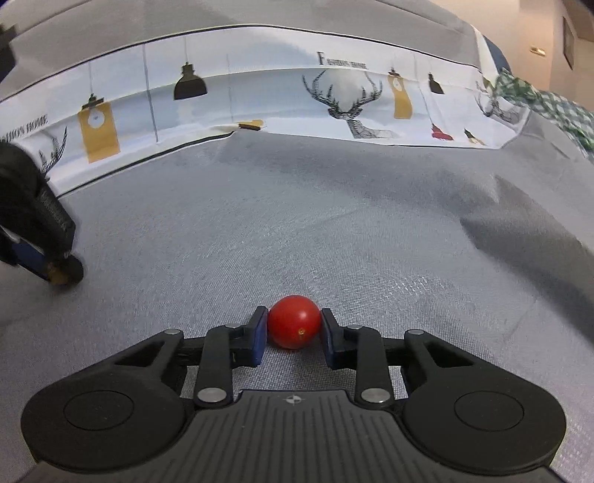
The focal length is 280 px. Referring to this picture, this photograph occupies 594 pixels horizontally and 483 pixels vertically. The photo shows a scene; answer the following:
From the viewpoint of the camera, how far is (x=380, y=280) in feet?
0.635

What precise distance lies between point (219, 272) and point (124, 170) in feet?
0.786

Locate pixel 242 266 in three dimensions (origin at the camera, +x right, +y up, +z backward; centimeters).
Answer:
(-3.9, -1.2, -20.0)

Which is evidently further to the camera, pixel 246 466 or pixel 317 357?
pixel 317 357

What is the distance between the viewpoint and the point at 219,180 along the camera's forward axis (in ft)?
0.971

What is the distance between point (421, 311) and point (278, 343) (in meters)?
0.099

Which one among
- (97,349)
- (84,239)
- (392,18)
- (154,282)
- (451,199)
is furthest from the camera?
(392,18)

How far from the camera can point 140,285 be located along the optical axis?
0.177m

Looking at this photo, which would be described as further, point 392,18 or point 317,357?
point 392,18

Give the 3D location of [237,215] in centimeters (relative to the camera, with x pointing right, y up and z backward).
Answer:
(-5.3, 3.1, -24.9)

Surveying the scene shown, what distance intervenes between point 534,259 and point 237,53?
0.498 meters

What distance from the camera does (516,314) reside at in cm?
16.2

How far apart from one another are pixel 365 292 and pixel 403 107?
0.538 m

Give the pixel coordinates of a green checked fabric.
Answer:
[553, 108]

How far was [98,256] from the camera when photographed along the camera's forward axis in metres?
0.197

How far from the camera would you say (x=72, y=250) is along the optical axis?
0.654ft

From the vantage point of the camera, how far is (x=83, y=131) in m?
0.326

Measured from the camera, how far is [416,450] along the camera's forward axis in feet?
0.126

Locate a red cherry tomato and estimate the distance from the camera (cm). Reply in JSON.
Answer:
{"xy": [293, 320], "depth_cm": 12.7}
